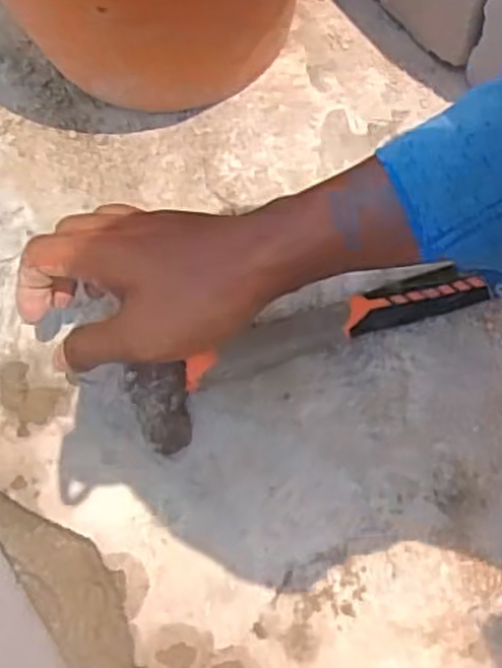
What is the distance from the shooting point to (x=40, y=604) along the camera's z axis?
471 millimetres

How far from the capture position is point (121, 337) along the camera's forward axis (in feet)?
1.318

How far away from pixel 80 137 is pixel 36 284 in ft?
0.629

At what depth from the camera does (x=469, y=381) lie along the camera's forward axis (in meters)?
0.521

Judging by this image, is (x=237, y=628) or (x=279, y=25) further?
(x=279, y=25)

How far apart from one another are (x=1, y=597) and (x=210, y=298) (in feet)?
0.636

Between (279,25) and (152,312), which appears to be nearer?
(152,312)

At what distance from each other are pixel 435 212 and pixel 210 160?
0.841 ft

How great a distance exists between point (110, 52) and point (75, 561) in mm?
307

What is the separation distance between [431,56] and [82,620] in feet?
1.497

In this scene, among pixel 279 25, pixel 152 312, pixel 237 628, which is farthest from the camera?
pixel 279 25

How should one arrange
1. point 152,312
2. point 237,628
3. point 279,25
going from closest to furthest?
point 152,312 < point 237,628 < point 279,25

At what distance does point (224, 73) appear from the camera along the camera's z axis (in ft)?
1.875

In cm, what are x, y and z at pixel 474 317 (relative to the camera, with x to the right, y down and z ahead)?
(15.4, -1.2, 52.9)

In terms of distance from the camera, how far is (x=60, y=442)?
0.534 m

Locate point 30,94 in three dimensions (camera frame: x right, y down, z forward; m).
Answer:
(-0.171, -0.189, 0.614)

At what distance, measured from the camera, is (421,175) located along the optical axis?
0.369m

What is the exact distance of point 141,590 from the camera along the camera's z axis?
19.78 inches

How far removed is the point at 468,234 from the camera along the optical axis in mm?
372

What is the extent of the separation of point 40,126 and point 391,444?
354 millimetres

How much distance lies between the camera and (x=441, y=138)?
1.198ft

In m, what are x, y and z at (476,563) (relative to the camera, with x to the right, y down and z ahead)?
(0.136, 0.134, 0.486)
